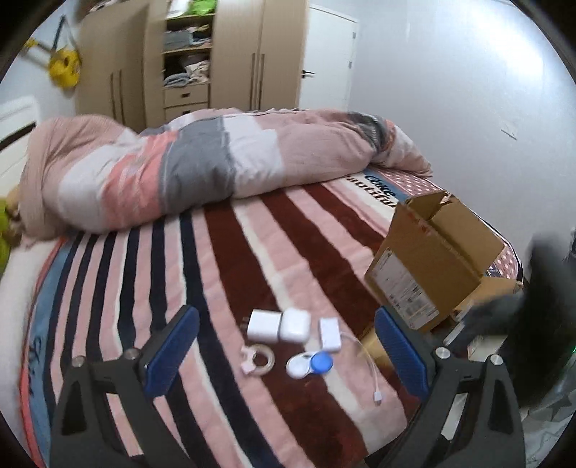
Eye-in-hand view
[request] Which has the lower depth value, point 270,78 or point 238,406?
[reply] I'd say point 238,406.
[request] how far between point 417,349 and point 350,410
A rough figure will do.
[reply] Approximately 23 cm.
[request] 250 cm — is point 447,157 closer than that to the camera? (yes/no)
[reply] yes
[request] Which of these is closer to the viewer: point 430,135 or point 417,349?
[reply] Closer: point 417,349
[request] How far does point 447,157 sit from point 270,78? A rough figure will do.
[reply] 183 cm
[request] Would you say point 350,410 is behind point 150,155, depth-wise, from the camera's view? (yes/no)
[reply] no
